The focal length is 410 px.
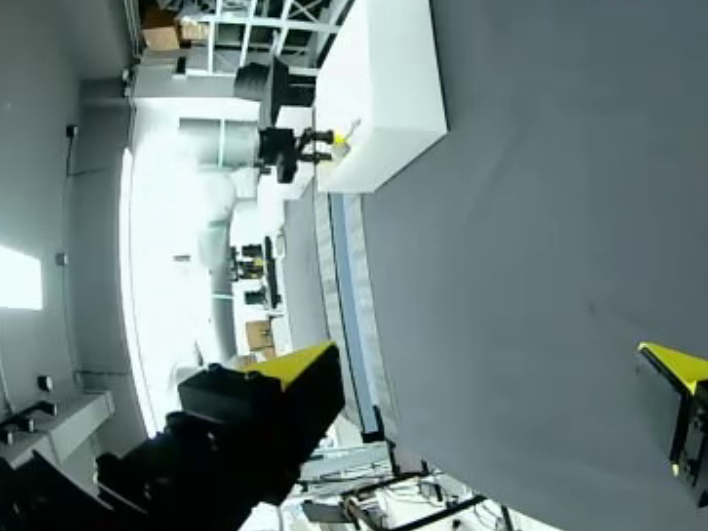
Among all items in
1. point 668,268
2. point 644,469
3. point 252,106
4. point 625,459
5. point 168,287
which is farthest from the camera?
point 252,106

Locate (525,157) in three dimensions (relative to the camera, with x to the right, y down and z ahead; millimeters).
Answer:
(219, -140, 481)

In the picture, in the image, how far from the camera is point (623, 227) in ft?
1.145

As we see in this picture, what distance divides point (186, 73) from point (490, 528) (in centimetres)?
547.4

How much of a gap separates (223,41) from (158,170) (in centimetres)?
171.6

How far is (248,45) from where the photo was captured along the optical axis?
4.544 m

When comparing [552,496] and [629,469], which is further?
[552,496]

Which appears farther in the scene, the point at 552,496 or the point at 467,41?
the point at 467,41

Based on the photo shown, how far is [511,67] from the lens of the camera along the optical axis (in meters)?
0.482

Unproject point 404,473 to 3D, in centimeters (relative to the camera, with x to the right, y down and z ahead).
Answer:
(18.9, 112.3, 201.6)

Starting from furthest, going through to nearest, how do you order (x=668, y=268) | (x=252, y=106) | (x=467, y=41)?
(x=252, y=106)
(x=467, y=41)
(x=668, y=268)

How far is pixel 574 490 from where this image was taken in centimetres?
45.1

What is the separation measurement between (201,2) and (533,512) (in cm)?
430.8

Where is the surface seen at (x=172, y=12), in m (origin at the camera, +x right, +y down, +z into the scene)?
(-2.341, -2.625, 3.752)

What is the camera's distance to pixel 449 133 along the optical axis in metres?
0.654

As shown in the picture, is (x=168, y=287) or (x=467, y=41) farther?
(x=168, y=287)

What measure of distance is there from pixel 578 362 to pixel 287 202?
2.101 metres

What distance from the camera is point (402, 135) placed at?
2.147 feet

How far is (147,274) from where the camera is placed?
4404 mm

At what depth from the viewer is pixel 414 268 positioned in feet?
2.706

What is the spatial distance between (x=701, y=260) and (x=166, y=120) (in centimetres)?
533.7

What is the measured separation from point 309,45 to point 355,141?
474.3cm

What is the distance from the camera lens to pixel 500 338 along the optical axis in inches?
22.70
